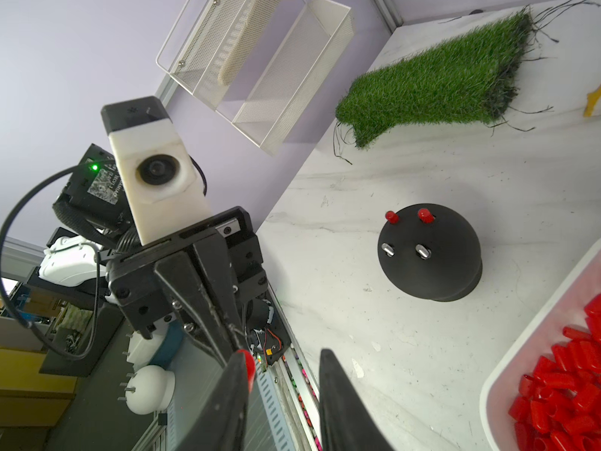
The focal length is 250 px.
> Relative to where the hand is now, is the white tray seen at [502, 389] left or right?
right
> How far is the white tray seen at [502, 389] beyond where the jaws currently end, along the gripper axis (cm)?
9.4 centimeters
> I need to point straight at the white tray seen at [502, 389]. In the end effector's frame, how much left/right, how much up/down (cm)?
right by 22.2 centimeters, then down by 16.5 centimeters
